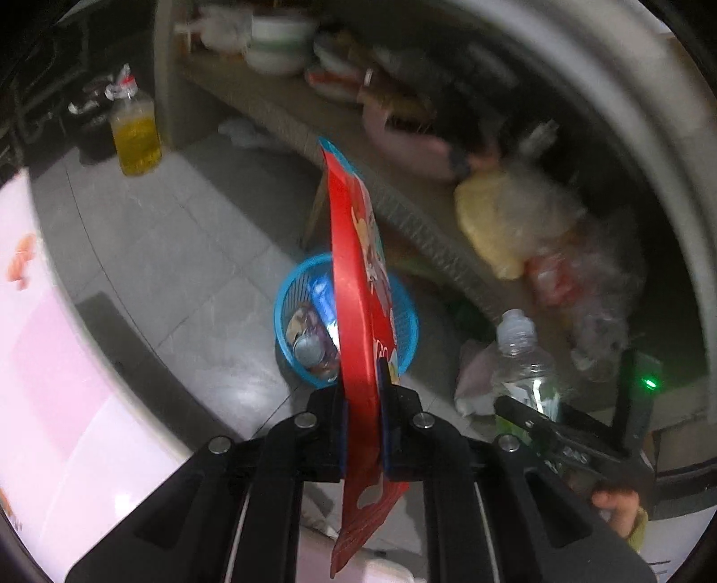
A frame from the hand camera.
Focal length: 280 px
Operator: Along the viewing direction, how far away is point 552,441?
Robot: 15.2 cm
Operator: Is point 591,267 in excess of 74 cm from the lens?
Robot: nope
Operator: Range to point 538,102?
Robot: 41.8 cm
Operator: what depth is point 285,381 at
Robot: 58.7 cm
Operator: Range to point 463,252?
Robot: 40.4 cm
